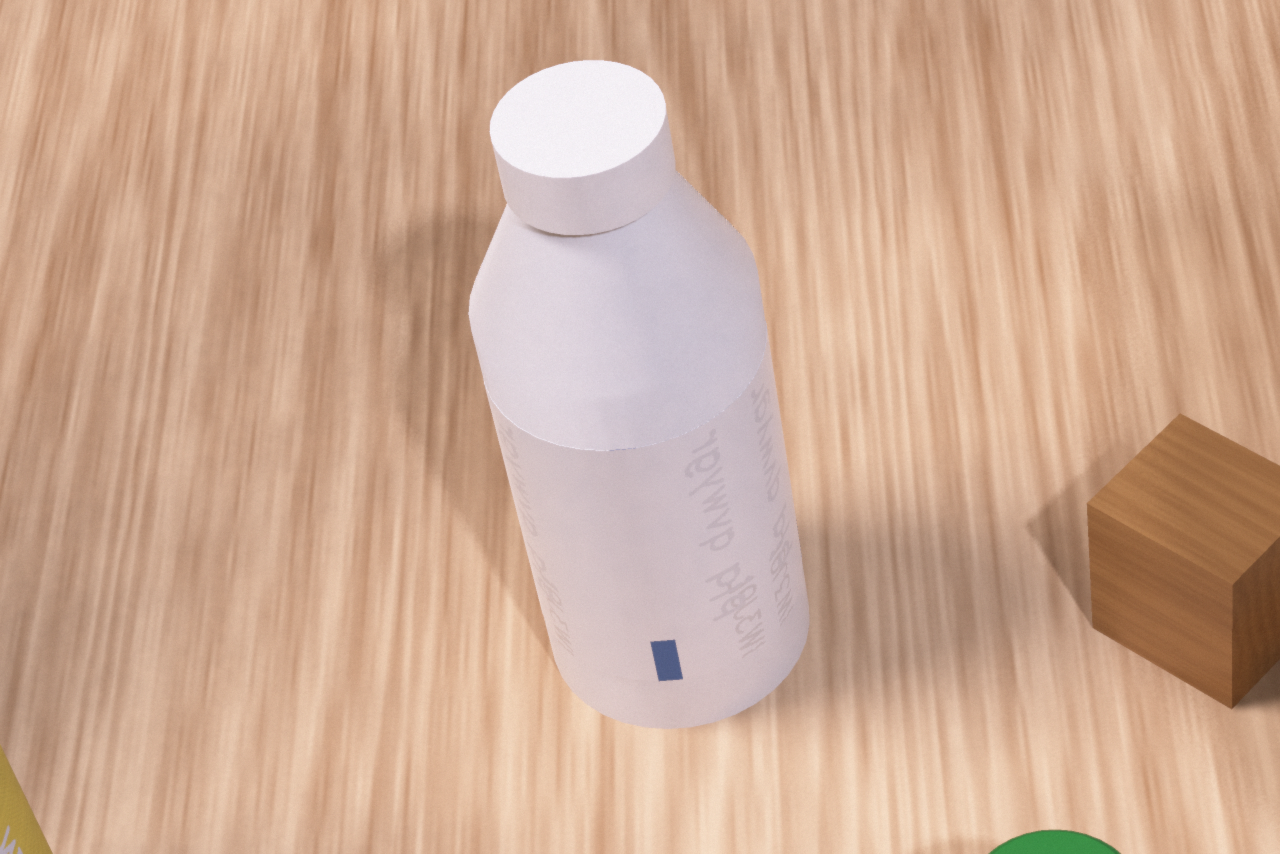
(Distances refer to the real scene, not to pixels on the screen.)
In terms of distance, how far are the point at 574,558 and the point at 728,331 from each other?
58 millimetres

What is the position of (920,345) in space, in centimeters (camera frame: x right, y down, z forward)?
(6.1, -1.8, 64.2)

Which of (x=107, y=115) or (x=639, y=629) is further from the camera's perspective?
(x=107, y=115)

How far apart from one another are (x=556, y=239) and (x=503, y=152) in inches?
0.71

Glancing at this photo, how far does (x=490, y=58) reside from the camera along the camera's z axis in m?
0.731

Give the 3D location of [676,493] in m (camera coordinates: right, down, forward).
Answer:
(0.007, 0.012, 0.532)

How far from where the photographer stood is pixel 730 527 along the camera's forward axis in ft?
1.787

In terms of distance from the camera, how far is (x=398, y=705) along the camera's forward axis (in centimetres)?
59.3

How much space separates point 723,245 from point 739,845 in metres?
0.117

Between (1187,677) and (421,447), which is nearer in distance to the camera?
(1187,677)

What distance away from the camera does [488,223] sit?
68.9 centimetres

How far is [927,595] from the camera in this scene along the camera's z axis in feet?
1.948

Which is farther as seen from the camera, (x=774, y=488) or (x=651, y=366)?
(x=774, y=488)

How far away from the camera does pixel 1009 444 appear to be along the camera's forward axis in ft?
2.030

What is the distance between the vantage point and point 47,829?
22.99 inches

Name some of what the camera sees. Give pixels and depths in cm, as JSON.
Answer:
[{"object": "block", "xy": [1191, 559], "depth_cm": 54.3}]

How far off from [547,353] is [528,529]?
55 millimetres

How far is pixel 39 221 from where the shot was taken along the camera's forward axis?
712mm
